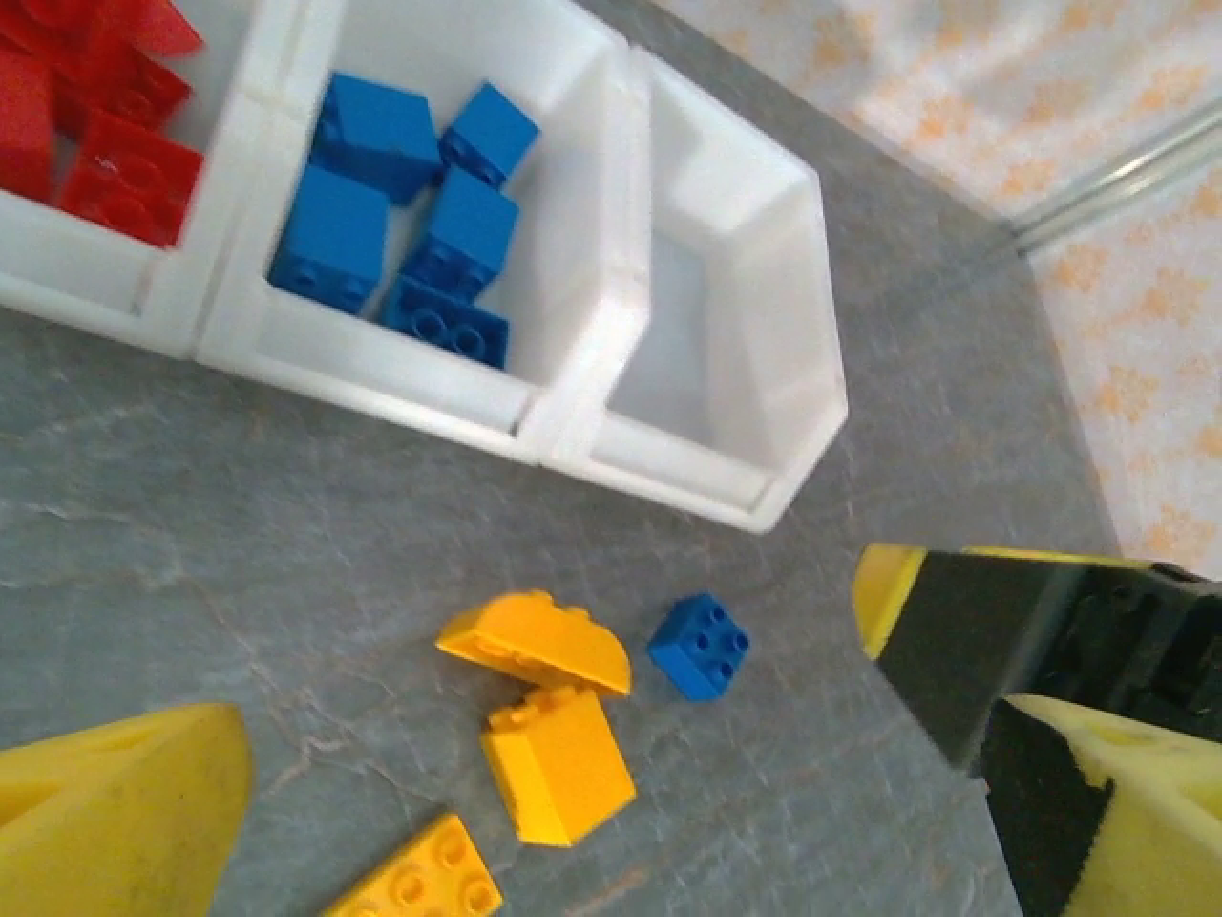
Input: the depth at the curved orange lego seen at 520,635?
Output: 0.248 metres
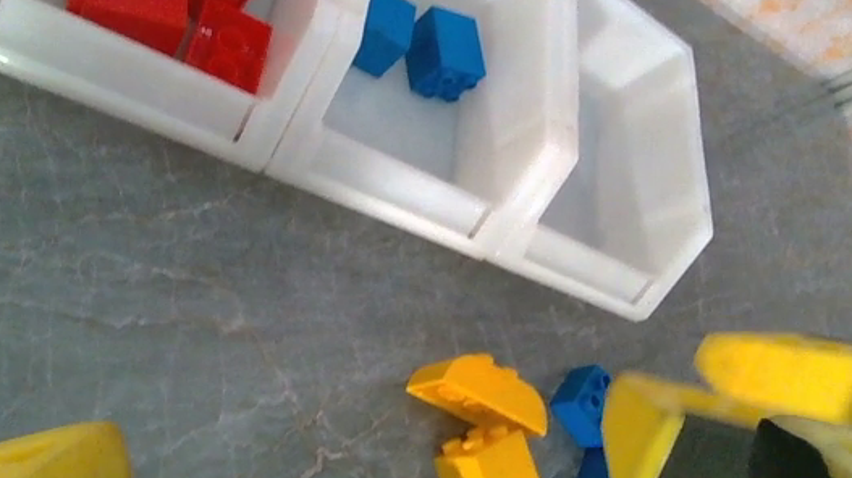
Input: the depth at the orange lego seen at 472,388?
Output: 0.286 metres
